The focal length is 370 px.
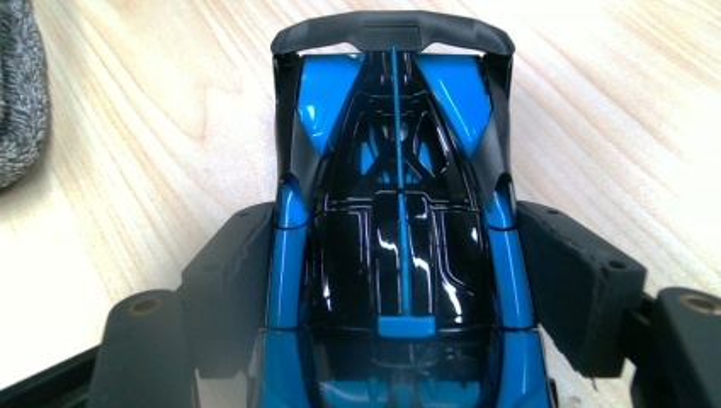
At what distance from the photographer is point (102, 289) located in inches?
4.35

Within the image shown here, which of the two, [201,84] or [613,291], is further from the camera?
[201,84]

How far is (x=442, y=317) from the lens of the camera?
7.3 centimetres

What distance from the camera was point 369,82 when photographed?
3.55 inches

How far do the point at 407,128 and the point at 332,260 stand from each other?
3.5cm

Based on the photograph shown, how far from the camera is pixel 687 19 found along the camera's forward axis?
0.152 metres

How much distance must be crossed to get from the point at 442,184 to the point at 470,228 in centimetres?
1.1

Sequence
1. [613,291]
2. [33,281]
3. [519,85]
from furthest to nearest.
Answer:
[519,85], [33,281], [613,291]

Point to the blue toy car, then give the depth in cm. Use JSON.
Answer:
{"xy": [395, 230], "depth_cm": 7.6}

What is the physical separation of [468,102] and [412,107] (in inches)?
0.53

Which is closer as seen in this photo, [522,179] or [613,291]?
[613,291]

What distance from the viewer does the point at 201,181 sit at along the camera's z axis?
0.409ft

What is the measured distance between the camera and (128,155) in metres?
0.129

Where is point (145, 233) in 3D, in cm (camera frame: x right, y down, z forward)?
(-6.8, 1.0, 11.7)

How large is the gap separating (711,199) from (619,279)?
93 millimetres

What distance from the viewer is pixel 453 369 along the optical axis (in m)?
0.071

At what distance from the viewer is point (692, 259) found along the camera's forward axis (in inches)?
4.42

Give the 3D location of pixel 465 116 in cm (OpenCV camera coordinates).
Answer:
(2.5, -2.1, 8.7)
